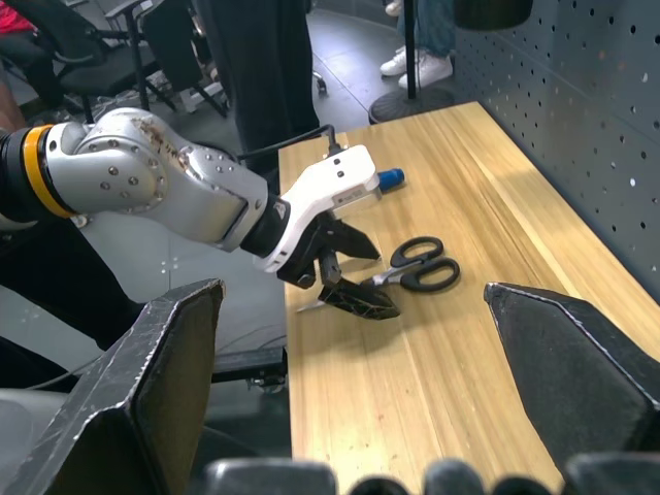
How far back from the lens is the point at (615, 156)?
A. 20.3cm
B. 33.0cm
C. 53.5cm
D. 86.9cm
B
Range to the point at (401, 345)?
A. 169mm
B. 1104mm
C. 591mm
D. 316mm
D
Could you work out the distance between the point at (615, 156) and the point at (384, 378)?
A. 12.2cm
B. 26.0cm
B
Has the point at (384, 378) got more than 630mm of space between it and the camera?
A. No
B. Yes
A
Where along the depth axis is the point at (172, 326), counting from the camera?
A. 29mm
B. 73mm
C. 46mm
B
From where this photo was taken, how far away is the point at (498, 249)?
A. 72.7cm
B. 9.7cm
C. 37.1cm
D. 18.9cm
C
